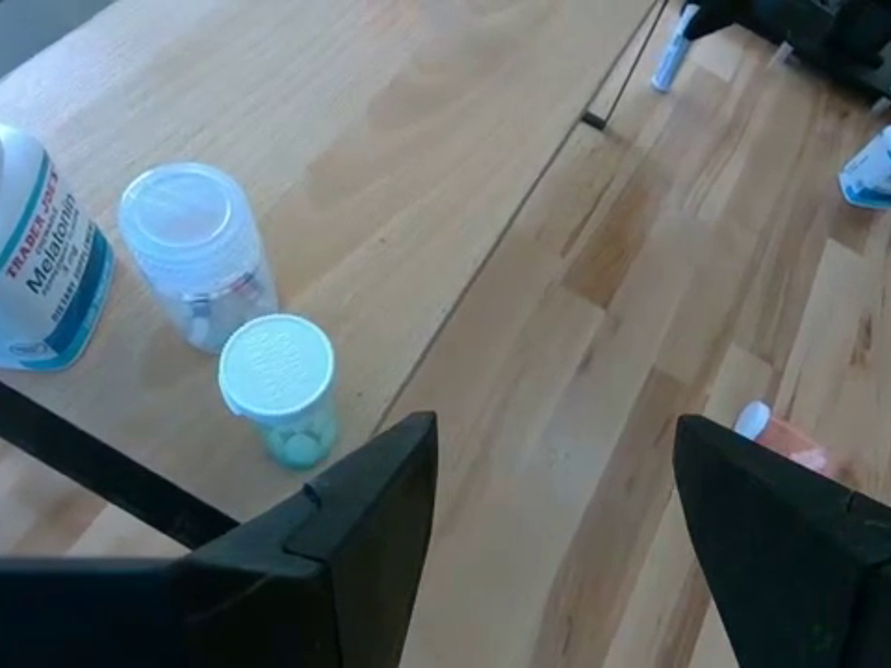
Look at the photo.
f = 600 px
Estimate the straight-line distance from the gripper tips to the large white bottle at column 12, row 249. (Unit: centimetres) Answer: roughly 14.8 cm
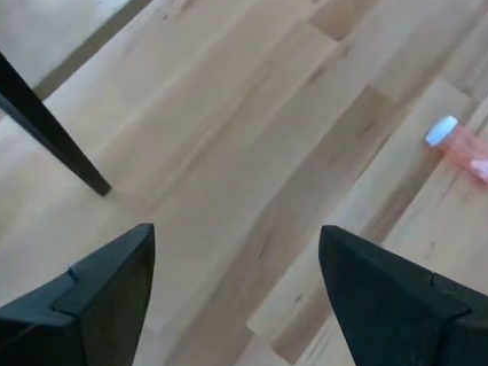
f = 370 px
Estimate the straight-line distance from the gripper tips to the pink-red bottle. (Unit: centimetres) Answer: roughly 27.6 cm
